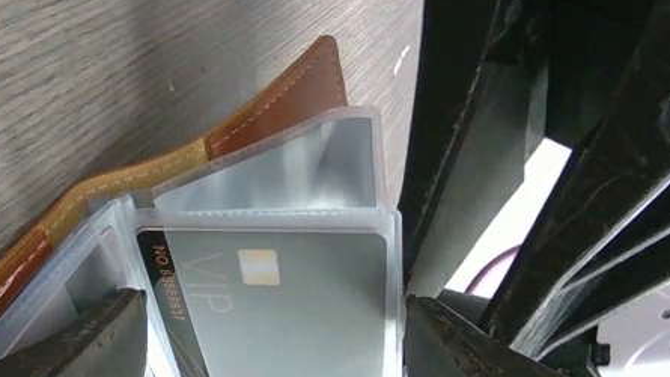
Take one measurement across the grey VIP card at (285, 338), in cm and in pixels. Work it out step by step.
Real size ~ 5.5 cm
Edge pixels: (169, 337), (392, 340)
Size in pixels = sqrt((392 - 169)**2 + (340 - 337)**2) = 223 px
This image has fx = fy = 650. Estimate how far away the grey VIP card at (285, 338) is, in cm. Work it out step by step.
Distance from the camera = focal length * real size / size in pixels = 650 * 5.5 / 223 = 16.0 cm
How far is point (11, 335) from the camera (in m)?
0.121
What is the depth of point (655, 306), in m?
0.366
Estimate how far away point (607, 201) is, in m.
0.120
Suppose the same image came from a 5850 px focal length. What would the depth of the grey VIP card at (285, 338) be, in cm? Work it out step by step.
Distance from the camera = focal length * real size / size in pixels = 5850 * 5.5 / 223 = 144.3 cm
